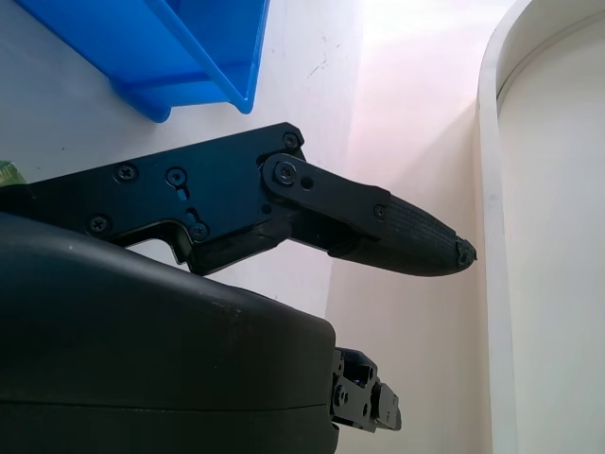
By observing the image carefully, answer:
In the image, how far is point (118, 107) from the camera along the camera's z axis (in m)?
0.232
